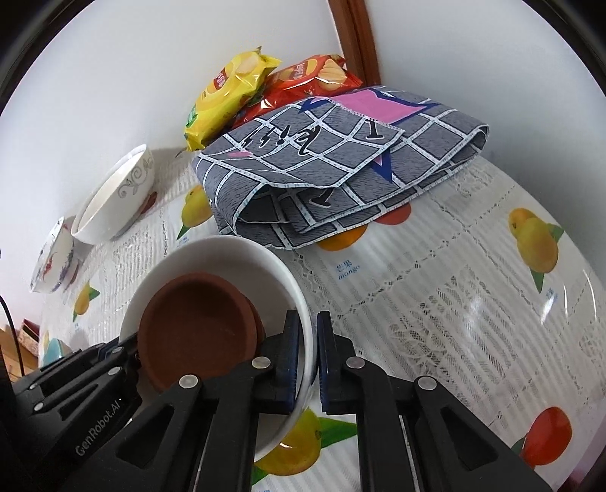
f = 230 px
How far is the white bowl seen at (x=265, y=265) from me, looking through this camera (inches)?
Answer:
Roughly 4.4 in.
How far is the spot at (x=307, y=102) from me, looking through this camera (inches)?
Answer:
Roughly 8.6 in.
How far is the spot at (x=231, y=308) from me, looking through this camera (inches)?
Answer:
Roughly 4.5 in.
